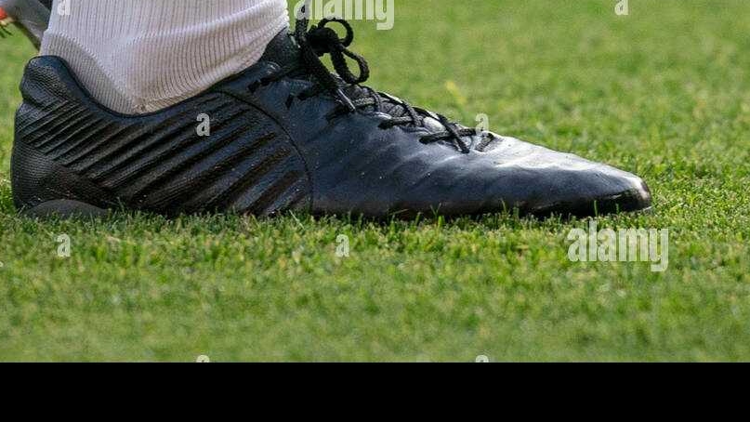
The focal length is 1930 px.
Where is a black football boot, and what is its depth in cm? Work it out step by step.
Pixel: (287, 147)
Edge pixels: (17, 133), (645, 186)
Apparent size = √((645 - 17)² + (186 - 133)²) = 630 px
True size ≈ 28.0 cm
Distance = focal length · true size / apparent size = 1930 · 28.0 / 630 = 85.8 cm
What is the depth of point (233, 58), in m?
0.870
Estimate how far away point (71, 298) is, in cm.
75.8
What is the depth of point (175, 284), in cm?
77.2
